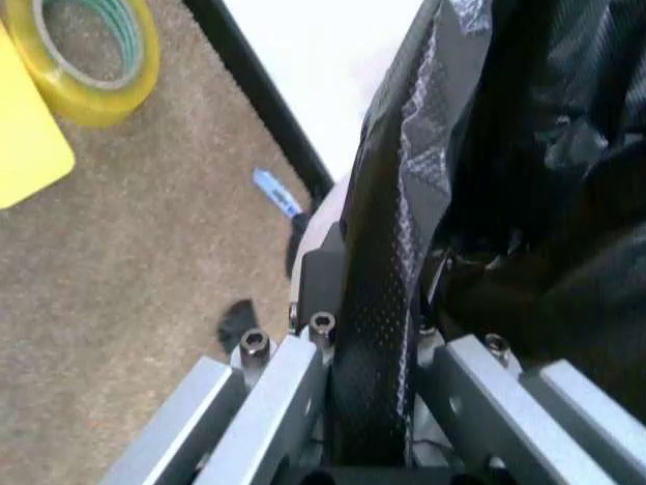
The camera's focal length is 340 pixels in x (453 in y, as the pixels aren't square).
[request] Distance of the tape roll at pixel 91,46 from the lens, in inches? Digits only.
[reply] 13.7
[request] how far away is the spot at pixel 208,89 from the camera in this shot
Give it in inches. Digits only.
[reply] 17.6
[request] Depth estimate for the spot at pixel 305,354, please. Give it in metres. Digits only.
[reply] 0.083
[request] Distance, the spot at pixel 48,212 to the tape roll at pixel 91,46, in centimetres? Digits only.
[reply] 13.8
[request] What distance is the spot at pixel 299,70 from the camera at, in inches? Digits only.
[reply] 17.2
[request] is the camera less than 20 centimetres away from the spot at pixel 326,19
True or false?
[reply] False.
